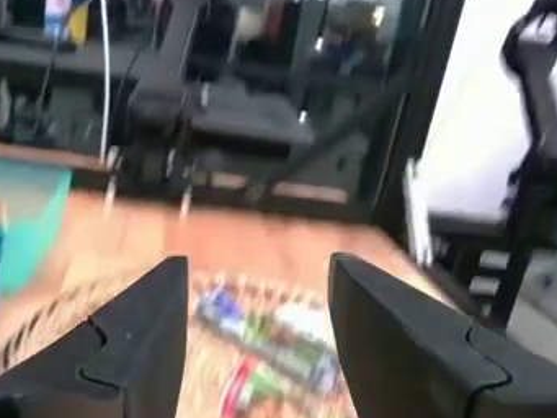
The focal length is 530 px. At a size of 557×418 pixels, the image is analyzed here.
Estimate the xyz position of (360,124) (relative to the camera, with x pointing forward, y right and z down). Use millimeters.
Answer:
(792, 115, -123)

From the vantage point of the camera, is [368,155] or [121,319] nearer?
[121,319]

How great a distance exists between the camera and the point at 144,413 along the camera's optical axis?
2.60 inches

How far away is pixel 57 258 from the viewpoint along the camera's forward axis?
525 millimetres

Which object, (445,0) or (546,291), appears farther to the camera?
(546,291)

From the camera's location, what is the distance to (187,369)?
0.397m

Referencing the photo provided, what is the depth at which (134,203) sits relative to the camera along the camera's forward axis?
0.727 meters

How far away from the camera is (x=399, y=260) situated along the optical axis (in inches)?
29.03

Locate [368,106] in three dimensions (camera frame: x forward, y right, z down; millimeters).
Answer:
(780, 125, -147)

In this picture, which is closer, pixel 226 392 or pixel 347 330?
pixel 347 330

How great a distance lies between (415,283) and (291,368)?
1.035ft

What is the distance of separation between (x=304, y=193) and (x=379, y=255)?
6.74 inches

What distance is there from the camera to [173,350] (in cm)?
8.3

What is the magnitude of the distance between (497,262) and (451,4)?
15.84 inches

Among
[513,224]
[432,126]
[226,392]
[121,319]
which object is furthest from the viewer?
[513,224]

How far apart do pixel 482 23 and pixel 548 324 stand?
2.415 metres

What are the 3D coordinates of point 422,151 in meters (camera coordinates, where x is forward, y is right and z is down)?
(0.805, 0.204, -0.085)

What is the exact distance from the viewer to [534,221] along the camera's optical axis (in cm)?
89.0

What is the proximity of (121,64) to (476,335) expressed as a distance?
109.7 cm

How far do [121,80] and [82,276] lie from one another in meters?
0.621

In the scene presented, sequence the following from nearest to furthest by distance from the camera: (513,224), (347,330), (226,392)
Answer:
(347,330) → (226,392) → (513,224)

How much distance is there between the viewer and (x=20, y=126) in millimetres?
1069

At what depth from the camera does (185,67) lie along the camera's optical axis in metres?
0.740
